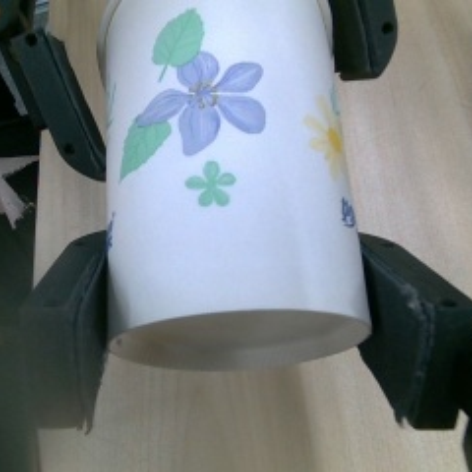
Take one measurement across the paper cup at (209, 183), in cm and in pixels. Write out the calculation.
Physical span ≈ 4.5 cm
Opposite edges: (108, 187), (346, 178)
Apparent span = √((346 - 108)² + (187 - 178)²) = 238 px
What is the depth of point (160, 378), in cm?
16.5
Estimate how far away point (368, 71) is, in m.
0.116
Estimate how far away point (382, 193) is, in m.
0.168
